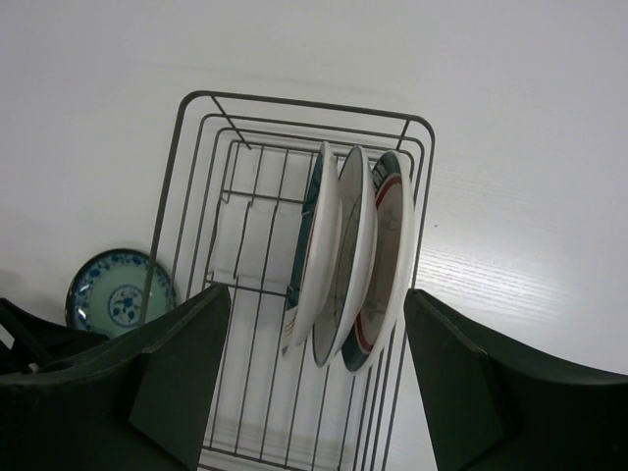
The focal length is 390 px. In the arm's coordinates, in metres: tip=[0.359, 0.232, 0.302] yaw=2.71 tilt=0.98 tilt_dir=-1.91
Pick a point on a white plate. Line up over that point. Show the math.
White plate: pixel (383, 308)
Where the gripper would land: (340, 290)
Offset right in the picture: about 0.029 m
Offset up in the picture: about -0.013 m
Picture right, in the arm's axes = (cos(yaw), sin(yaw)) = (cos(2.71), sin(2.71)) = (-0.908, 0.418)
Picture up, in the arm's axes = (-sin(yaw), cos(yaw)) = (-0.418, -0.908)
Move = offset right * picture right + offset up * picture up = 0.029 * (-0.908, 0.418) + (-0.013) * (-0.418, -0.908) = (-0.021, 0.024) m
New position = tip + move = (0.359, 0.232) + (-0.021, 0.024) = (0.338, 0.256) m
Length of the move = sqrt((-0.021)^2 + 0.024^2) = 0.032 m
Lined up before moving (within 0.02 m)? 0.032 >= 0.02, so no
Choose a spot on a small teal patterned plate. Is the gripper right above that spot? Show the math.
Small teal patterned plate: pixel (103, 303)
Where the gripper would land: (340, 290)
Offset right in the picture: about -0.318 m
Offset up in the picture: about -0.017 m
Picture right, in the arm's axes = (cos(yaw), sin(yaw)) = (cos(2.71), sin(2.71)) = (-0.908, 0.418)
Picture up, in the arm's axes = (-sin(yaw), cos(yaw)) = (-0.418, -0.908)
Move = offset right * picture right + offset up * picture up = -0.318 * (-0.908, 0.418) + (-0.017) * (-0.418, -0.908) = (0.296, -0.117) m
New position = tip + move = (0.359, 0.232) + (0.296, -0.117) = (0.655, 0.115) m
Length of the move = sqrt(0.296^2 + (-0.117)^2) = 0.318 m
Lined up (within 0.02 m)? 0.318 >= 0.02, so no
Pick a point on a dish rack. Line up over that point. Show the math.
Dish rack: pixel (240, 162)
Where the gripper would land: (340, 290)
Offset right in the picture: about -0.137 m
Offset up in the picture: about 0.157 m
Picture right, in the arm's axes = (cos(yaw), sin(yaw)) = (cos(2.71), sin(2.71)) = (-0.908, 0.418)
Picture up, in the arm's axes = (-sin(yaw), cos(yaw)) = (-0.418, -0.908)
Move = offset right * picture right + offset up * picture up = -0.137 * (-0.908, 0.418) + 0.157 * (-0.418, -0.908) = (0.059, -0.200) m
New position = tip + move = (0.359, 0.232) + (0.059, -0.200) = (0.418, 0.032) m
Length of the move = sqrt(0.059^2 + (-0.200)^2) = 0.209 m
Lined up before moving (within 0.02 m)? 0.209 >= 0.02, so no
